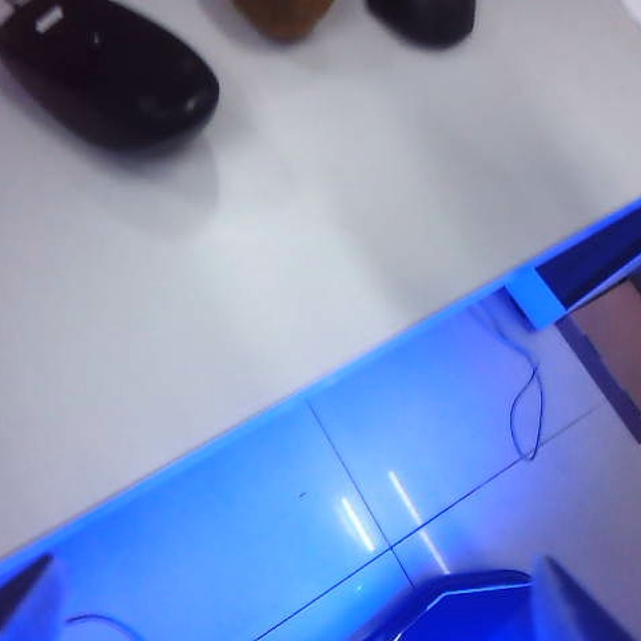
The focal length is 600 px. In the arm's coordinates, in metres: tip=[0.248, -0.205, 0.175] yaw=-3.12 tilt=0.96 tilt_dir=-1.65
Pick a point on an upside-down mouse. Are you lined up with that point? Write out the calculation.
Upside-down mouse: at (110, 88)
Going straight down, the gripper lands at: (255, 607)
Gap right in the picture: about -0.084 m
Gap up in the picture: about 0.194 m
Picture right, in the arm's axes = (cos(yaw), sin(yaw)) = (cos(-3.12), sin(-3.12)) = (-1.000, -0.022)
Picture up, in the arm's axes = (-sin(yaw), cos(yaw)) = (0.022, -1.000)
Move = gap right * picture right + gap up * picture up = -0.084 * (-1.000, -0.022) + 0.194 * (0.022, -1.000) = (0.088, -0.192) m
Target = tip + move = (0.248, -0.205) + (0.088, -0.192) = (0.336, -0.397) m
Length of the move = sqrt(0.088^2 + (-0.192)^2) = 0.211 m
Lined up (within 0.02 m)? 0.211 >= 0.02, so no
